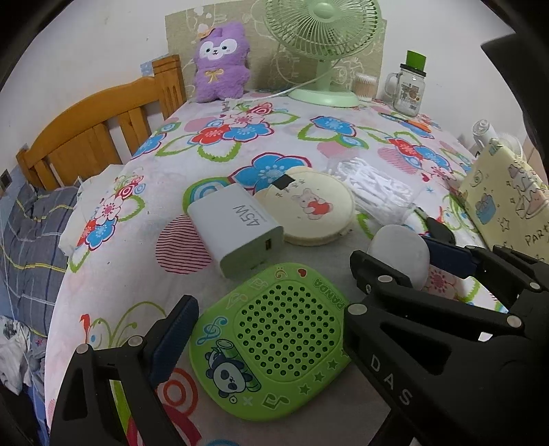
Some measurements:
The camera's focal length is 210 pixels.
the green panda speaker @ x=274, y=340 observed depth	9.9 cm
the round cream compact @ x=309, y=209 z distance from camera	15.8 cm
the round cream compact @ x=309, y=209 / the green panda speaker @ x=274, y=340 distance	9.9 cm
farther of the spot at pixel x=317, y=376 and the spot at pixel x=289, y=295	The spot at pixel x=289, y=295
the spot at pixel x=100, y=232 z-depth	16.0 cm
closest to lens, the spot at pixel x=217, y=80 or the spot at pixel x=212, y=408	The spot at pixel x=212, y=408
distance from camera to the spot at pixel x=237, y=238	12.3 cm
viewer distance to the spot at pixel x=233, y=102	38.4 cm
